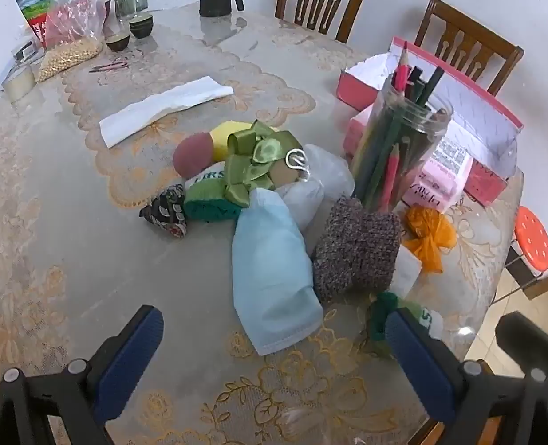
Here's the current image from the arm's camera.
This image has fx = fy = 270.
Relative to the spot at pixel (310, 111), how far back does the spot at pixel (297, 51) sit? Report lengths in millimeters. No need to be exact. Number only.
112
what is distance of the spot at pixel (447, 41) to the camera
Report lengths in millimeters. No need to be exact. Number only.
703
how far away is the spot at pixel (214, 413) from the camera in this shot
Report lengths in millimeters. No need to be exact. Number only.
163
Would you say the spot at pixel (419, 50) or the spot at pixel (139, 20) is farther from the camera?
spot at pixel (139, 20)
